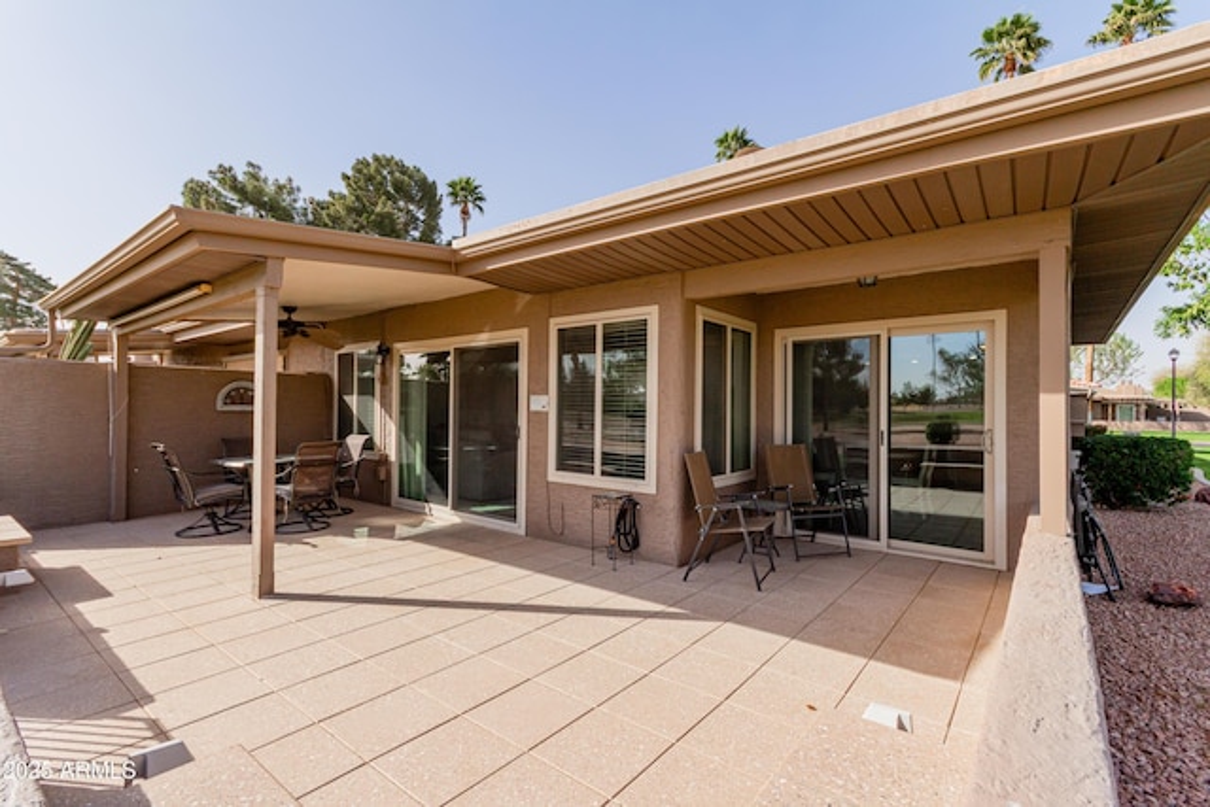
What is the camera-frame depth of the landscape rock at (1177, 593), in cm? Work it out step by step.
Edge pixels: (1144, 594), (1202, 598)
Physical size across the line of sight: about 39.0 cm
Apparent size = sqrt((1202 - 1144)^2 + (598 - 594)^2) = 58 px
Focal length: about 580 px
Depth = focal length * physical size / apparent size = 580 * 39.0 / 58 = 390.0 cm
